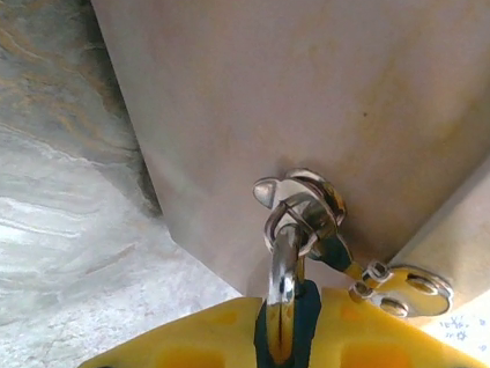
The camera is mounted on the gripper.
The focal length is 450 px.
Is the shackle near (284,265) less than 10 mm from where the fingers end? No.
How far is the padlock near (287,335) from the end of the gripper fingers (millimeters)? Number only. 22
